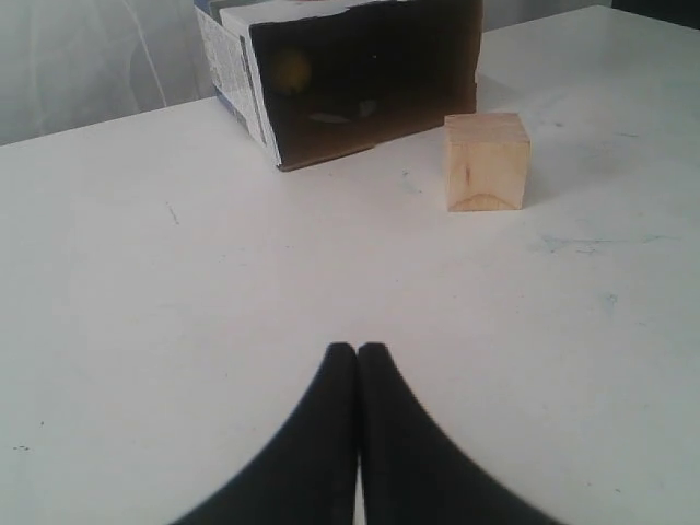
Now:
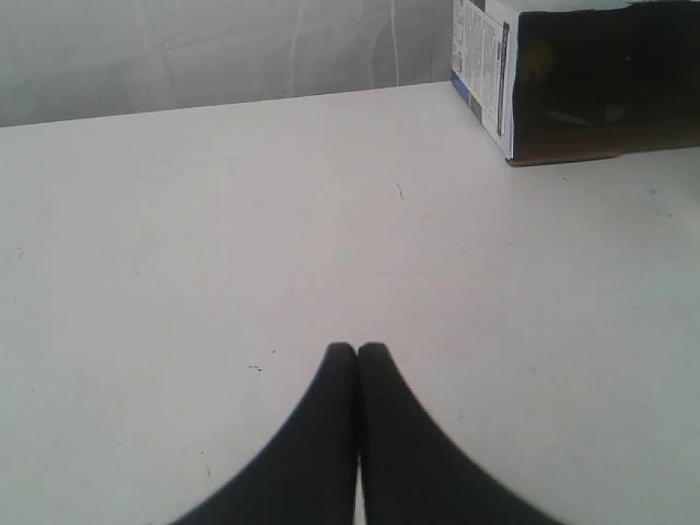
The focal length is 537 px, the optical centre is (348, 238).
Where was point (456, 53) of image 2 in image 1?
[212, 68]
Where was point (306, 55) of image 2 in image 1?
[52, 88]
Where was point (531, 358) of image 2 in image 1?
[316, 351]
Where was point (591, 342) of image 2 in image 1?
[367, 321]
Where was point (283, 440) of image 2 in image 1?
on the gripper
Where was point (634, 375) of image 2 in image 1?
[405, 341]
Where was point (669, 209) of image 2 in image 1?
[420, 186]
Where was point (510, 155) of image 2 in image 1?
[278, 162]
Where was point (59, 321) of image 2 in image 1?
out of view
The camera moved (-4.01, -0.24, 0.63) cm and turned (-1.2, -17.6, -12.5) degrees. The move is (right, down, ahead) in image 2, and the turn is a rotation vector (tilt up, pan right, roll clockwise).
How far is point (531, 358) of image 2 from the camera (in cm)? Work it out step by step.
Same point in image 1: (316, 351)
Lens distortion: small
Corrected for the turn = (316, 351) rotated by (1.2, 17.6, 12.5) degrees = (459, 350)
Parallax in x = 459 − 531 = -72 px
Pixels from centre = 459 − 348 = 111 px
Depth = (focal length × move right − pixels from centre × move ahead) / parallax = (537 × (-4.01) − 111 × 0.63) / (-72) = (-2153.37 − 69.93) / (-72) = -2223.3 / (-72) = 30.9 cm
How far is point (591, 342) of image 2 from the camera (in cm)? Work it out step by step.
Same point in image 1: (367, 321)
Lens distortion: small
Corrected for the turn = (367, 321) rotated by (1.2, 17.6, 12.5) degrees = (519, 335)
Parallax in x = 519 − 591 = -72 px
Pixels from centre = 519 − 348 = 171 px
Depth = (focal length × move right − pixels from centre × move ahead) / parallax = (537 × (-4.01) − 171 × 0.63) / (-72) = (-2153.37 − 107.73) / (-72) = -2261.1 / (-72) = 31.4 cm
